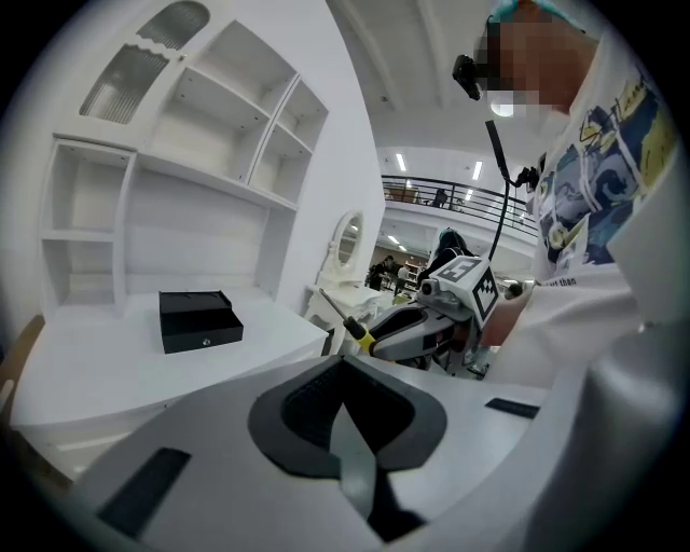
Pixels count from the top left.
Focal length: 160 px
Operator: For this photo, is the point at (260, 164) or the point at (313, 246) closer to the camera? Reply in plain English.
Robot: It looks like the point at (260, 164) is nearer.
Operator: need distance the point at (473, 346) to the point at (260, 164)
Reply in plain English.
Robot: It's about 107.5 cm.
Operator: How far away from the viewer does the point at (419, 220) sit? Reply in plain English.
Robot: About 363.9 cm from the camera.
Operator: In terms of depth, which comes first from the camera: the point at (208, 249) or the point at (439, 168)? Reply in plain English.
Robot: the point at (208, 249)
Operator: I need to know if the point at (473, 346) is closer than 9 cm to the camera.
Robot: nope
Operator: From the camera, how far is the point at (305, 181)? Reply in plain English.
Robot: 75.5 cm from the camera.
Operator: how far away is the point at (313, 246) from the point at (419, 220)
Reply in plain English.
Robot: My estimate is 332.9 cm.
